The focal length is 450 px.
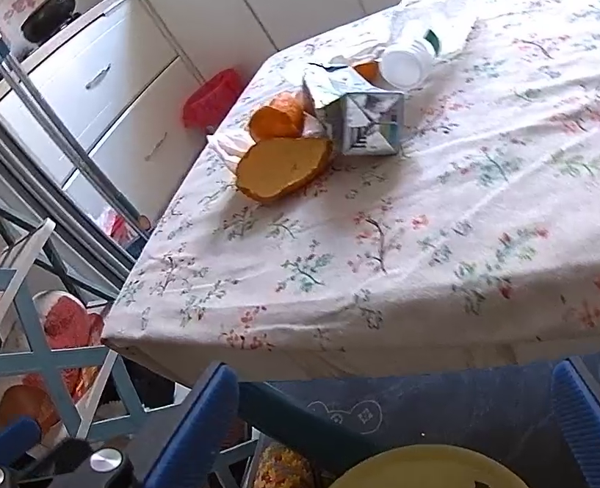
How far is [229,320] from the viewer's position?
0.28 meters

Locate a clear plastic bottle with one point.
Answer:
[429,31]

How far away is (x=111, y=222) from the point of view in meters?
1.17

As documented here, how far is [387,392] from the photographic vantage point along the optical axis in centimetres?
67.1

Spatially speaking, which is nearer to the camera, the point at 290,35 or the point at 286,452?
the point at 286,452

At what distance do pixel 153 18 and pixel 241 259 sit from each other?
1.63 metres

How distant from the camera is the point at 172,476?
79mm

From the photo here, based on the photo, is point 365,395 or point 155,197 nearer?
point 365,395

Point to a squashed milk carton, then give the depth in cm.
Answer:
(359,116), 29.1 cm

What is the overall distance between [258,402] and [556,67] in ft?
1.40

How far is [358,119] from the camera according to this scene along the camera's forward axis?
292 mm

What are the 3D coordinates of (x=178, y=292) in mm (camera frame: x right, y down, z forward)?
(-96, 37, 344)

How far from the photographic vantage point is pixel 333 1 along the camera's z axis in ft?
4.46

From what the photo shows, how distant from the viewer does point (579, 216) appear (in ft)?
0.59

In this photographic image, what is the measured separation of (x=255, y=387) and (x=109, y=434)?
0.761ft

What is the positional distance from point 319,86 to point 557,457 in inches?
19.79

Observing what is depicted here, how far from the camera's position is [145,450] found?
0.08 metres

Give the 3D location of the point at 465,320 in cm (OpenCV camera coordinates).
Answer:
(7.5, 3.5, 19.4)
